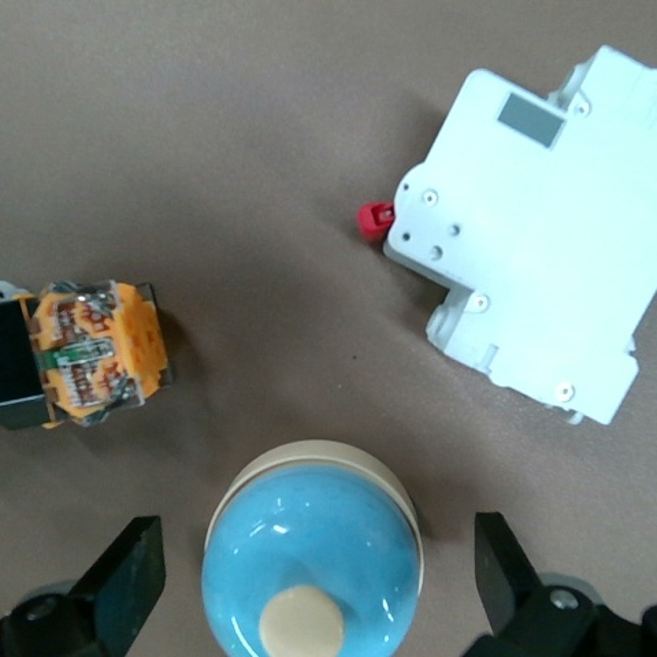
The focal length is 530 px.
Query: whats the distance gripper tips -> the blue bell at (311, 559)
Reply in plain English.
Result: The Euclidean distance from the gripper fingertips to the blue bell at (311, 559) is 0.038 meters.
